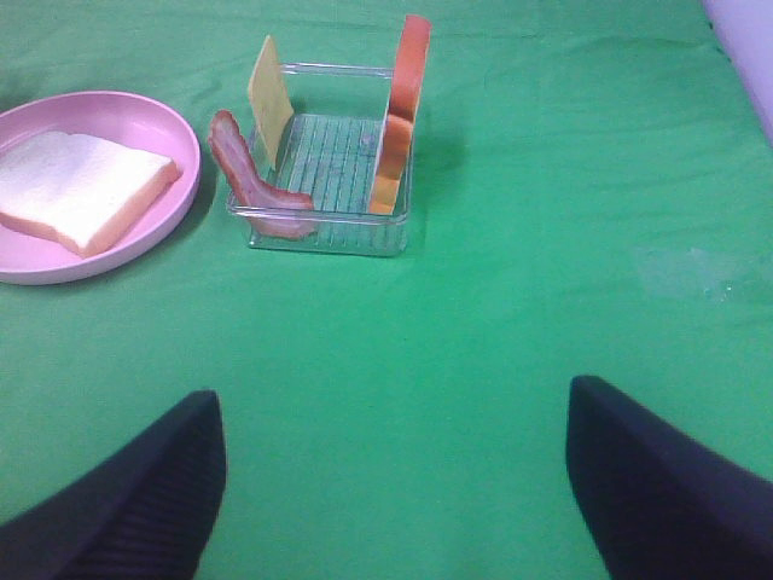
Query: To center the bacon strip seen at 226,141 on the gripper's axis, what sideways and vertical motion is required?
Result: Left 10.6cm, then up 0.3cm.
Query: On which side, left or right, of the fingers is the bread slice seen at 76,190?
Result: Left.
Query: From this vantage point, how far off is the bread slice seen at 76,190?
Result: About 46.8cm.
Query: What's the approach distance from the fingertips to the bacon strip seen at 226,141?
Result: About 33.3cm.
